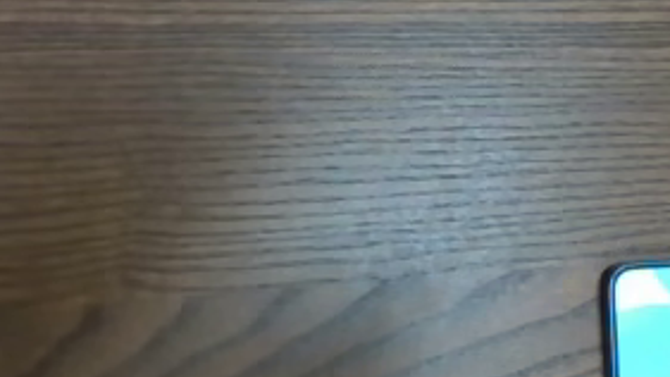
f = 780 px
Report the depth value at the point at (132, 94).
About 11 in.

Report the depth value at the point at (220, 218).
About 11 in.

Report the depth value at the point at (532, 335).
About 11 in.

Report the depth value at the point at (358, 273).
About 11 in.

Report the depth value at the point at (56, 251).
About 11 in.

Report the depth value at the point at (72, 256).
About 11 in.

